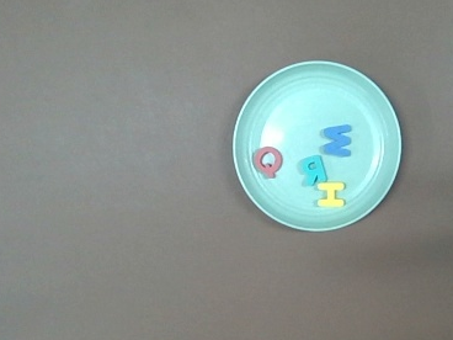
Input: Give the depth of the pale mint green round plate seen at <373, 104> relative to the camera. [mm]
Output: 567
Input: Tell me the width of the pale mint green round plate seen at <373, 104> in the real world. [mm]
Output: 200
